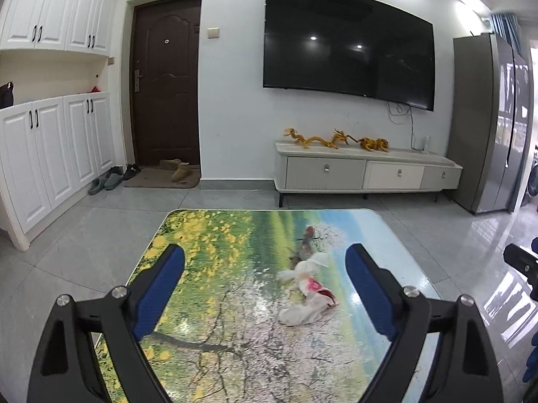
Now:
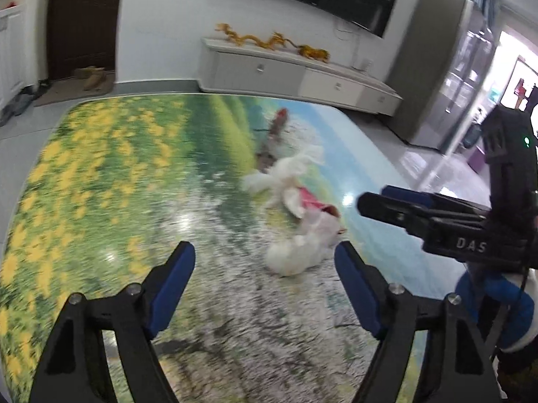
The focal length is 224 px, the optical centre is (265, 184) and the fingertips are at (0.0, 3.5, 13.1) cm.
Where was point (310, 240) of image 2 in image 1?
[307, 308]
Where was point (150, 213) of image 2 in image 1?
[222, 286]
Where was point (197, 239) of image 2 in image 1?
[246, 302]
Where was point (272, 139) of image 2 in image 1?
[304, 248]
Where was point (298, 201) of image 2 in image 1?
[307, 287]
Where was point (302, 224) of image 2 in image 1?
[306, 299]
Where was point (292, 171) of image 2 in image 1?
[305, 269]
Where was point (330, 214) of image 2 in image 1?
[323, 294]
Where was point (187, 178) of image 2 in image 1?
[246, 270]
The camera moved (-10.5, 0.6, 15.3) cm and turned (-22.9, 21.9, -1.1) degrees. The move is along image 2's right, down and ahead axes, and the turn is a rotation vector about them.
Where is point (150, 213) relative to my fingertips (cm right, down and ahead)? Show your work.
Match in image 1: (222, 286)
Lens distortion: too large to triangulate
Depth ~ 19.1 cm
Right of the camera ~ -10.9 cm
Down from the camera ~ 2.7 cm
Offset = (right, down, depth) - fingertips = (-10.9, 2.7, 19.1) - (0.0, 3.5, 13.1) = (-10.9, -0.8, 6.0) cm
Between the fingers? no
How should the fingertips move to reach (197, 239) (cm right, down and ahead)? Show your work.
Match in image 1: (246, 302)
Lens distortion: significant, but it mostly cancels in the depth
Without the rotation = (246, 302) rotated by (22.9, -21.9, 1.1) degrees = (158, 208)
Parallax in x = 158 - 197 = -39 px
Pixels from centre = 158 - 265 = -107 px
Depth = (focal length * move right - pixels from centre * move ahead) / parallax = (224 * (-10.5) - (-107) * 15.3) / (-39) = (-2352 - (-1637.1)) / (-39) = -714.9 / (-39) = 18.3 cm
Right of the camera ~ -5.8 cm
Down from the camera ~ 4.7 cm
Offset = (right, down, depth) - fingertips = (-5.8, 4.7, 18.3) - (0.0, 3.5, 13.1) = (-5.8, 1.2, 5.2) cm
Between the fingers? no
